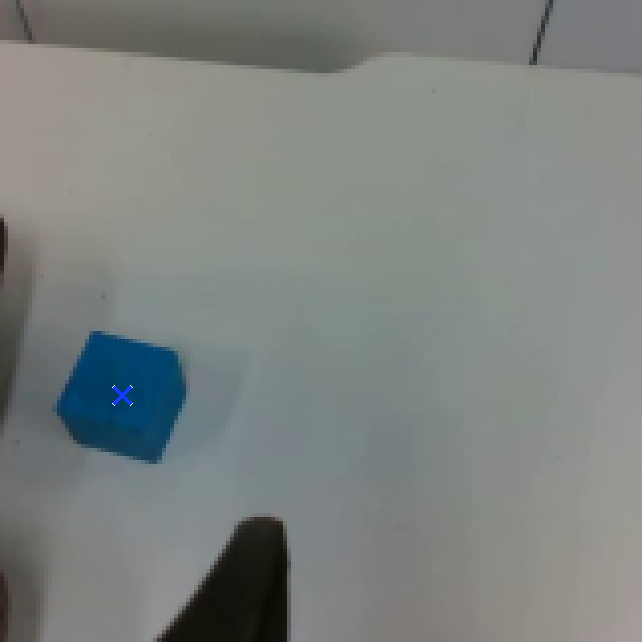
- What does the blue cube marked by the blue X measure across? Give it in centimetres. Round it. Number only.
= 6
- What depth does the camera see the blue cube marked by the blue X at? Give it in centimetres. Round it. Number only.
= 43
